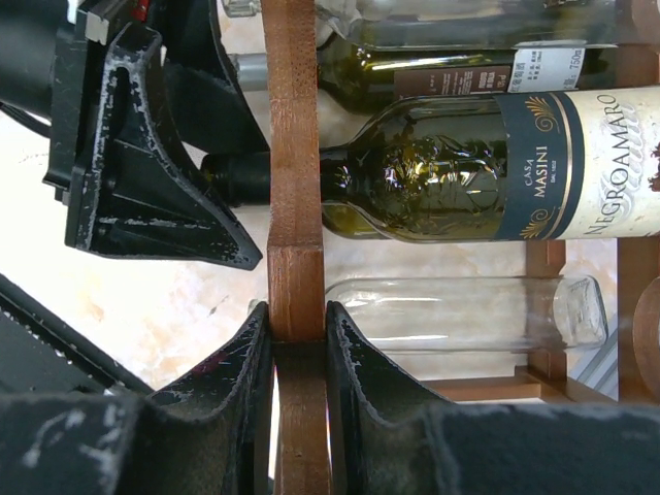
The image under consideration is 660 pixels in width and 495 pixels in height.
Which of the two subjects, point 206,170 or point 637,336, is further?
point 637,336

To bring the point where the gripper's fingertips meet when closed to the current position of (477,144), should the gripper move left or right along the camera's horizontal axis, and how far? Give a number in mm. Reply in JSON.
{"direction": "right", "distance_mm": 73}

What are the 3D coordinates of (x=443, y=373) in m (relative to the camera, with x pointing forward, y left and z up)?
(0.399, -0.101, -0.112)

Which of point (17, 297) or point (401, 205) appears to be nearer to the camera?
point (401, 205)

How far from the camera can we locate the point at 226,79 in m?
0.23

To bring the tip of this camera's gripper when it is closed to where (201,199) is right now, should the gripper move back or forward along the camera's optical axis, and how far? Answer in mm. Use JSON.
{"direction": "forward", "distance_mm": 38}

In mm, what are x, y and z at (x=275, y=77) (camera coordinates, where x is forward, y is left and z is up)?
(139, 17, 53)

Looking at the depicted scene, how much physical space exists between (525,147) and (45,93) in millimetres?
196

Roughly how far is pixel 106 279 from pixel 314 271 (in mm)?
301

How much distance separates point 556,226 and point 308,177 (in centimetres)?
12.9

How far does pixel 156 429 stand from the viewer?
0.04 m

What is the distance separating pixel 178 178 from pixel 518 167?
142mm

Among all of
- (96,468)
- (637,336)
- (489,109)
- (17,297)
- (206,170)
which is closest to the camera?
(96,468)

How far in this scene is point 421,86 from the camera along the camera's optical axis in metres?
0.30

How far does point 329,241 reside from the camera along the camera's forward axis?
38.4cm

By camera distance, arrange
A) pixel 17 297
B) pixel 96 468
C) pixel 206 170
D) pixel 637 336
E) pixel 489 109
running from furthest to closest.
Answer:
pixel 17 297, pixel 637 336, pixel 206 170, pixel 489 109, pixel 96 468

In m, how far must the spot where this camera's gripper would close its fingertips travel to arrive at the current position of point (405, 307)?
0.25

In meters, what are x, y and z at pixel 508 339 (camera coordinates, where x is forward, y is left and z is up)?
(0.388, -0.154, -0.080)

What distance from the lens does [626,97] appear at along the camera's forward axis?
0.676 ft

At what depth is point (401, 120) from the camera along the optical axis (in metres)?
0.21

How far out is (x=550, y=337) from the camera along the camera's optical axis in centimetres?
37.6

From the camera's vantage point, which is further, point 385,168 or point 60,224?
point 60,224

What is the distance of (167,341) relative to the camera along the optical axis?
0.38 meters

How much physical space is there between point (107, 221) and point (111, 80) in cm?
6.8

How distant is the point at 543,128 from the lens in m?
0.20

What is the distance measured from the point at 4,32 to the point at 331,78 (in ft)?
0.63

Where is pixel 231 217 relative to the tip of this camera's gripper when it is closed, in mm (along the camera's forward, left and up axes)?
(56, 36, 35)
